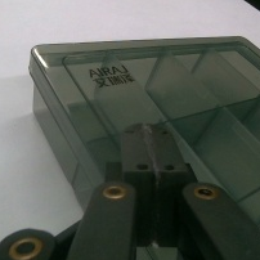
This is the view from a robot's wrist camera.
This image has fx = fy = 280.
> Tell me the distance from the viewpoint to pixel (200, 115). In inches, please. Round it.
7 in
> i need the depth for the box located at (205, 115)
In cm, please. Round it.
17 cm
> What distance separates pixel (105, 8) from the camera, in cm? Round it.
32 cm
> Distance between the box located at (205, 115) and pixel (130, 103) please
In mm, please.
49 mm
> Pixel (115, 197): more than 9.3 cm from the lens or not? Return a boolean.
False
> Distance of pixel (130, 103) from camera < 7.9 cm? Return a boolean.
False
